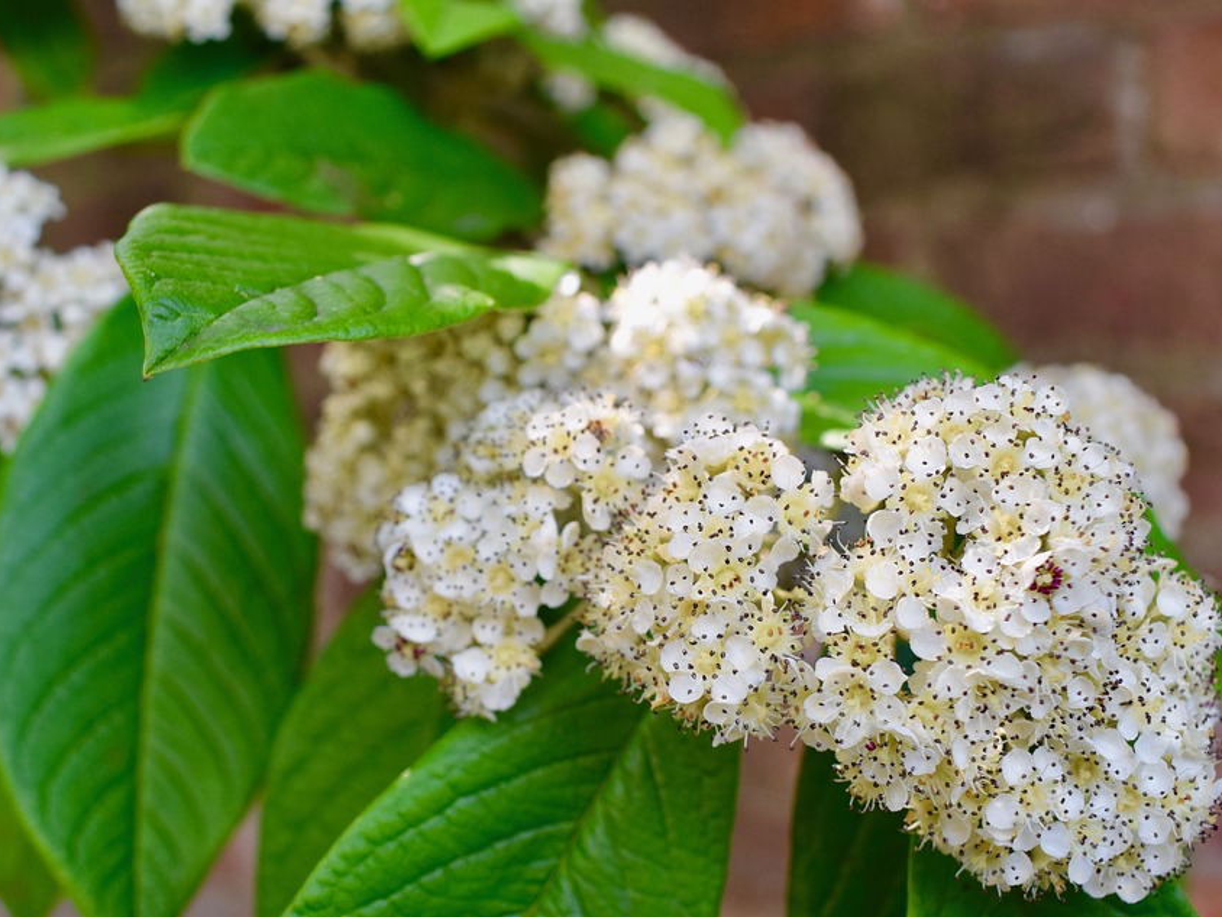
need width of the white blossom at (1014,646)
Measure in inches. 1.9 in
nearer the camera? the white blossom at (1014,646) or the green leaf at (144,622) the white blossom
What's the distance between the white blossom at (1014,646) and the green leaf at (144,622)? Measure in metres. 0.130 m
